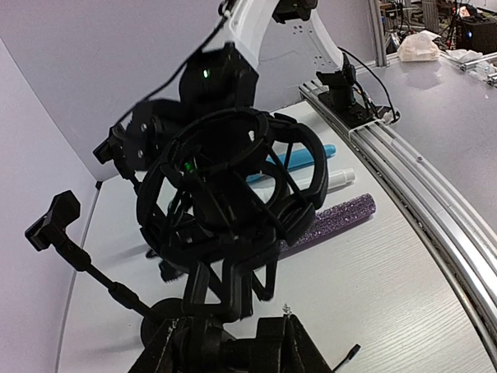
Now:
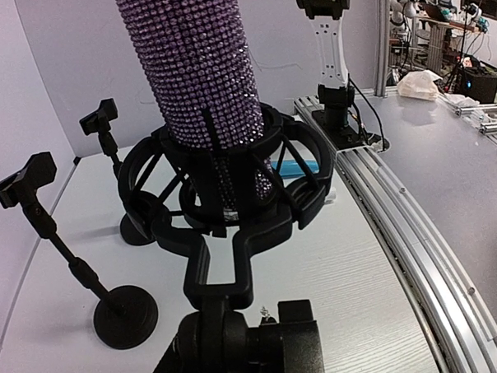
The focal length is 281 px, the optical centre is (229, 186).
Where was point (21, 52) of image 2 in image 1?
[23, 93]
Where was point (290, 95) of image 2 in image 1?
[294, 81]
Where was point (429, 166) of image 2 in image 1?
[443, 129]
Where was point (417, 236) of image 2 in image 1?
[441, 203]
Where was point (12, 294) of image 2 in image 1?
[60, 324]
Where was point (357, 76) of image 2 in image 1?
[358, 49]
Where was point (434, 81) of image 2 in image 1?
[434, 40]
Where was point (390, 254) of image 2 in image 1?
[417, 226]
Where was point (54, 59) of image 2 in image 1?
[57, 93]
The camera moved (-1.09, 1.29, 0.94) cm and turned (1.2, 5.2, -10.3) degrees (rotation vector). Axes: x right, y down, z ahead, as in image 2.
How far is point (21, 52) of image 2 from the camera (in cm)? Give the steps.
In image 1: (23, 93)
Lens distortion: too large to triangulate
Depth ≈ 57.3 cm
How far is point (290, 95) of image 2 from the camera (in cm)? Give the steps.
In image 1: (294, 81)
Lens distortion: too large to triangulate
Depth ≈ 82.1 cm
